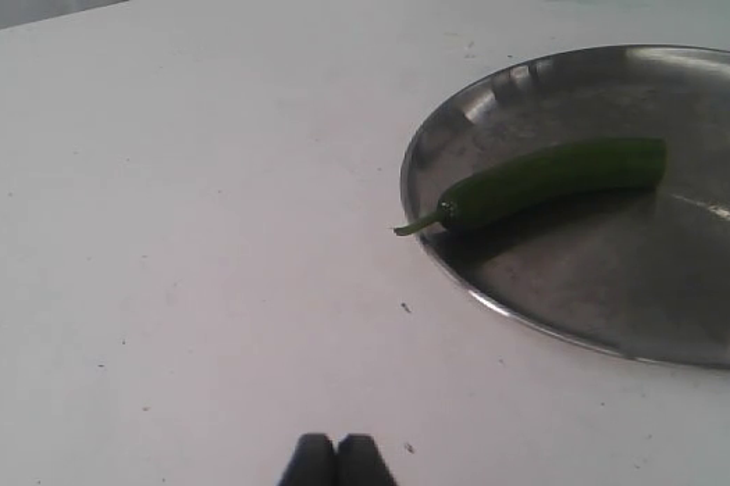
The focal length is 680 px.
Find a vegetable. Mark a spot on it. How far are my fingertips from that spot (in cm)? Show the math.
Where the fingertips would meet: at (337, 484), depth: about 12.0 cm
Vegetable: at (552, 172), depth: about 33.9 cm
Ahead = object depth - fingertip depth = 33.9 - 12.0 = 21.9 cm
Right of the fingertips: about 10.9 cm
Down from the fingertips: about -9.6 cm
Straight-line distance = sqrt(ahead^2 + right^2 + down^2) = sqrt(21.9^2 + 10.9^2 + (-9.6)^2) = 26.3 cm
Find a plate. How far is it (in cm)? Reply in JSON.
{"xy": [663, 278], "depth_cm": 31.7}
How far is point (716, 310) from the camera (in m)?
0.300
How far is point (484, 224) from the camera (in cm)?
34.2
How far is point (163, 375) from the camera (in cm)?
30.7
